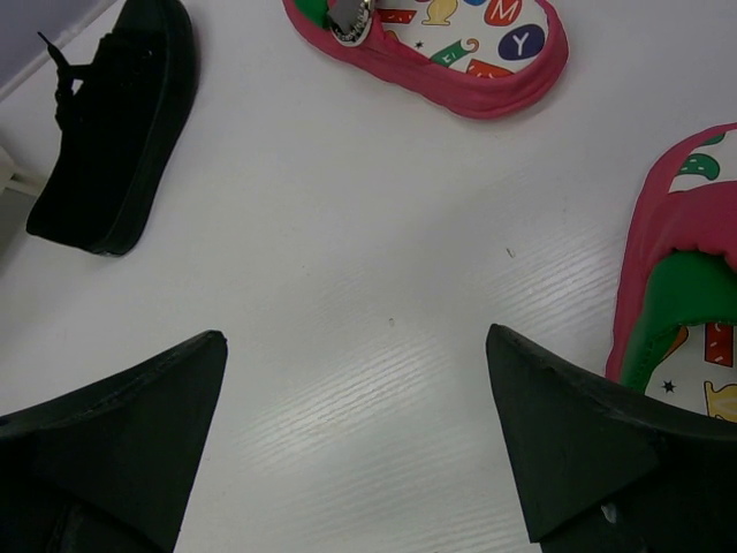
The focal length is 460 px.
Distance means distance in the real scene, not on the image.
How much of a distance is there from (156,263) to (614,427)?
405 mm

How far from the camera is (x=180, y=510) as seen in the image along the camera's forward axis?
11.4cm

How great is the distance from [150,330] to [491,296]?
11.32 inches

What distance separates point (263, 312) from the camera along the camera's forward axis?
35.2cm

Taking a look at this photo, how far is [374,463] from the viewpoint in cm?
29.9

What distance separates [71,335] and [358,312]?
0.294 m

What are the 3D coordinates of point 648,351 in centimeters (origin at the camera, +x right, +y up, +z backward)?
(11.4, -3.0, -18.6)

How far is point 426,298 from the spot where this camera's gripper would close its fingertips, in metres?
0.163

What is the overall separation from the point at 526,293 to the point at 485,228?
0.050m

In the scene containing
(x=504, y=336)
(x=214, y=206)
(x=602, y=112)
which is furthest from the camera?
(x=214, y=206)

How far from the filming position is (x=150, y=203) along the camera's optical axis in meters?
0.413

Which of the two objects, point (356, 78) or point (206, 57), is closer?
point (356, 78)

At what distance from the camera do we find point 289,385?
332mm

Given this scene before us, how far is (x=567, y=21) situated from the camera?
0.303 metres

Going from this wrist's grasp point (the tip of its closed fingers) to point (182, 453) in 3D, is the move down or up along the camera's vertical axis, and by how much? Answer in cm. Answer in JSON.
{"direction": "down", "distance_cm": 2.5}

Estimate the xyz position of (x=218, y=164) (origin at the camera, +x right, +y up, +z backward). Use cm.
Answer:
(-13.3, 10.1, -39.6)

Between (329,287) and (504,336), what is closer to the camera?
(504,336)

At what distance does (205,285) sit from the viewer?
37.7 cm

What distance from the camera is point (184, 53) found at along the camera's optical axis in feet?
1.322

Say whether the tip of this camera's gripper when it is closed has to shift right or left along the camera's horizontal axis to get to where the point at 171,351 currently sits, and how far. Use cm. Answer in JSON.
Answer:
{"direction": "left", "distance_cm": 4.7}

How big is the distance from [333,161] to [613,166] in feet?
0.637

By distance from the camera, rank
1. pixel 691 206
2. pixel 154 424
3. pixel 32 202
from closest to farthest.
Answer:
pixel 154 424, pixel 691 206, pixel 32 202

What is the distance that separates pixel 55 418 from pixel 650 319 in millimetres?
203

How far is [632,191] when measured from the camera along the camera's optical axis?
27.1 cm

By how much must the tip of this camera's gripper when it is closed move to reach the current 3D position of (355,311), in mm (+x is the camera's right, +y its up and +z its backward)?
(-6, -3, -175)

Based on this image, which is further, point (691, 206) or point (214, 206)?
point (214, 206)

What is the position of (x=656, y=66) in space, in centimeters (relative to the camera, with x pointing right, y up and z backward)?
(17.6, 13.2, -27.7)
